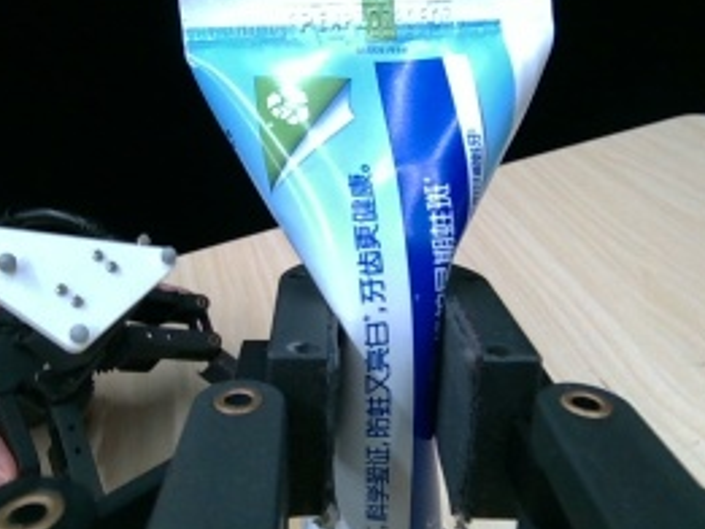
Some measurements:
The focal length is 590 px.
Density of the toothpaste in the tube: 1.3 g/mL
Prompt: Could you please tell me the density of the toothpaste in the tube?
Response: 1.3 g/mL

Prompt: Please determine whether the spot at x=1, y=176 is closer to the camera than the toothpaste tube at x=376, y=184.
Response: no

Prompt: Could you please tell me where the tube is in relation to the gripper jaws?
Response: The tube is held between the two black gripper jaws.

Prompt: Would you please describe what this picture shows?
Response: A black gripper holds a blue and white toothpaste tube with Chinese writing over a light wooden table, with another black mechanical device with a white plate at the left.

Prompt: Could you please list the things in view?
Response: Toothpaste tube, black gripper jaws, another mechanical device, wooden table

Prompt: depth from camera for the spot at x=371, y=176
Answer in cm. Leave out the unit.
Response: 8.5

